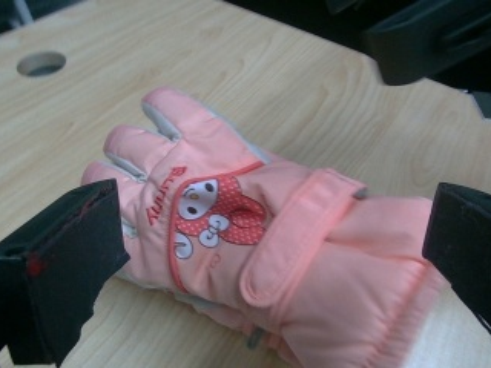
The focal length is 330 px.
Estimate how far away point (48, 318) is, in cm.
6.3
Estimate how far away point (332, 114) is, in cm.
33.3
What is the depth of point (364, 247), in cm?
13.7
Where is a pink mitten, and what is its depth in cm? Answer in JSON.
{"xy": [260, 233], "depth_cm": 14.8}
